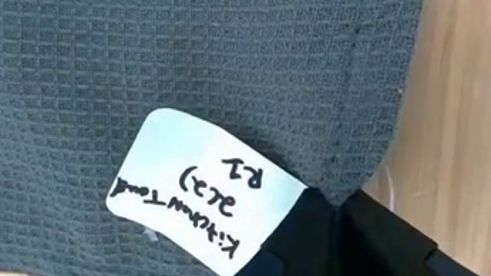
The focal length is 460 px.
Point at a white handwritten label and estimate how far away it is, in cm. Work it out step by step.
Position in the image: (199, 201)
Edges: (173, 241), (235, 137)
Size in the image = √((235 - 173)² + (241 - 137)²) = 121 px
Real size ≈ 3.2 cm
Depth = focal length · real size / size in the image = 460 · 3.2 / 121 = 12.2 cm
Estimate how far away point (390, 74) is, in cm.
10.5
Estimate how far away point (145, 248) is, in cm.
12.5
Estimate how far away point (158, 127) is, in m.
0.119
